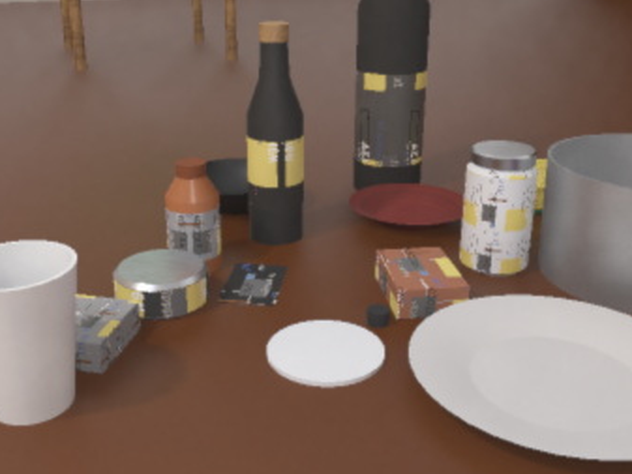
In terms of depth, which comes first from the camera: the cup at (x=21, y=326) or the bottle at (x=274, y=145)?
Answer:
cup
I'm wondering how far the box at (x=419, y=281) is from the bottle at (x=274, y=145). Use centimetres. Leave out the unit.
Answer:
21.5
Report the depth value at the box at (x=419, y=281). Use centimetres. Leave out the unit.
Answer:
66.8
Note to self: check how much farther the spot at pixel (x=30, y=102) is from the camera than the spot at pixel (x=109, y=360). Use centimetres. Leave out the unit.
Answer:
88.1
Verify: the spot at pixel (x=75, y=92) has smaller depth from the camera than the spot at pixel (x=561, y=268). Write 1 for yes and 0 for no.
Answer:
0
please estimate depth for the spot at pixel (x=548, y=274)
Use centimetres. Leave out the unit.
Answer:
74.0
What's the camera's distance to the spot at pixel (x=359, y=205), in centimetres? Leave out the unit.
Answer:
89.1
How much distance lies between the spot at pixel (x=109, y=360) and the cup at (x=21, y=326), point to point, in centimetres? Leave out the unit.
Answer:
11.7
